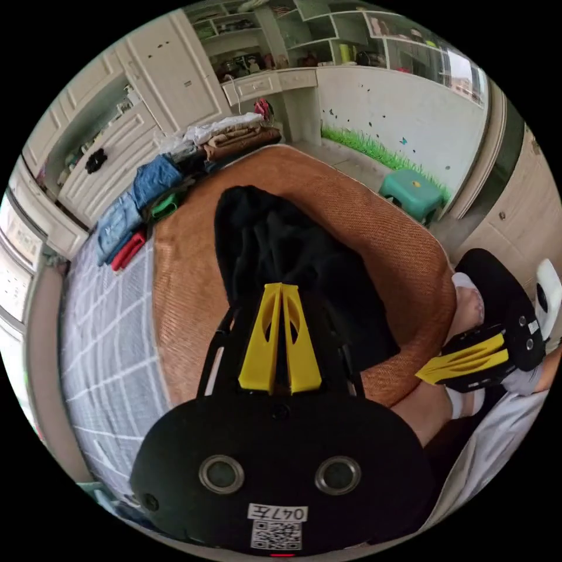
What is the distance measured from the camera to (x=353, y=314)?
0.212 meters

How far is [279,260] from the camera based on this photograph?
0.943ft

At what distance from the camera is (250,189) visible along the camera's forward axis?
1.285 feet

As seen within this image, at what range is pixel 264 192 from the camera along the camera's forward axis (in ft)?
1.287

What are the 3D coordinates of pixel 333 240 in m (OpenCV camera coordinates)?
(0.086, -0.078, 0.271)

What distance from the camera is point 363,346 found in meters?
0.200

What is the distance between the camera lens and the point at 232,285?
316 mm

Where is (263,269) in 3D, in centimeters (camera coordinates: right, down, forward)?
(-3.8, -3.2, 31.3)

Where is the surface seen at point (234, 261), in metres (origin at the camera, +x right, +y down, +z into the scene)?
(-0.104, -0.053, 0.340)

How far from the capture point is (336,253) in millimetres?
251

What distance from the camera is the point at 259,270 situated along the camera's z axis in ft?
1.032

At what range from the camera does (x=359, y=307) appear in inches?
8.39
